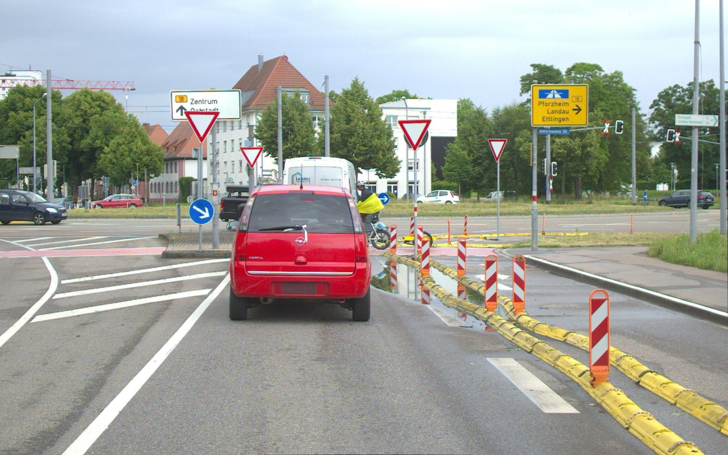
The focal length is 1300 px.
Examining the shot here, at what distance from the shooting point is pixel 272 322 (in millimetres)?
15026

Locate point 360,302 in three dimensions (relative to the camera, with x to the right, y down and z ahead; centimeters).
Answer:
(-2, 93, 1536)

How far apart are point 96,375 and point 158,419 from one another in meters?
2.23

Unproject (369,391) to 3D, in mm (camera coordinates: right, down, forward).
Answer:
(59, 1277, 9896)

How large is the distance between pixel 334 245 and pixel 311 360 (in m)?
3.39

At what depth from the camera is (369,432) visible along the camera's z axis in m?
8.23

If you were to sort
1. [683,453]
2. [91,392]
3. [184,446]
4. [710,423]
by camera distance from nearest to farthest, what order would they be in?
1. [683,453]
2. [184,446]
3. [710,423]
4. [91,392]

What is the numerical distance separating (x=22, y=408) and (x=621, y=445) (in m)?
4.17

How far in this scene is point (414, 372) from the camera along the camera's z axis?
1091 cm

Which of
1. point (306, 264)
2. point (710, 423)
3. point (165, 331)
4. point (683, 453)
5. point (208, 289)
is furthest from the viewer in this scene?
point (208, 289)

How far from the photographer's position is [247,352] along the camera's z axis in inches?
481

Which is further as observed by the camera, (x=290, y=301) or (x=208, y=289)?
(x=208, y=289)

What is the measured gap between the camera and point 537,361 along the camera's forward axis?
12014 mm

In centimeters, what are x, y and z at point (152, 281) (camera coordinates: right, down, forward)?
(-353, 99, 2199)

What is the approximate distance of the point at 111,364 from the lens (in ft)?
37.2

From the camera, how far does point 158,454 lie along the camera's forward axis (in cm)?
750

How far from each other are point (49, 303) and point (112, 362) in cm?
679

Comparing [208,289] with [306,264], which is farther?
[208,289]

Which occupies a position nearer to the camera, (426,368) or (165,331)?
(426,368)

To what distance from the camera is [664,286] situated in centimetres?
2022

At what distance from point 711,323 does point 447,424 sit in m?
7.86

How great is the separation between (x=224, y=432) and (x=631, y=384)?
12.1ft

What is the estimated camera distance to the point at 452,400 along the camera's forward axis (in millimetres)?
9521
